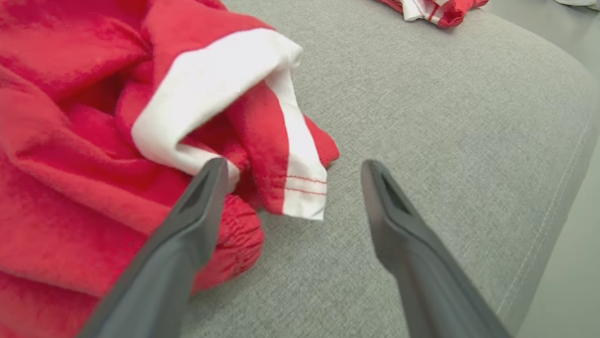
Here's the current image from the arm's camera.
larger camera distance the point at [20, 126] or the point at [515, 146] - The point at [515, 146].
the point at [113, 0] vs the point at [38, 81] nearer camera - The point at [38, 81].
point-to-point distance the point at [20, 126]–the garment at pixel [79, 121] - 2.0 cm.
estimated depth of the garment at pixel [79, 121] - 11.4 cm.
the point at [117, 76] depth from viewpoint - 13.2 cm.
depth order the point at [397, 334] vs the point at [11, 54] - farther - The point at [397, 334].
estimated 3D distance, the point at [515, 146] to the point at [397, 334] - 19.1 cm.
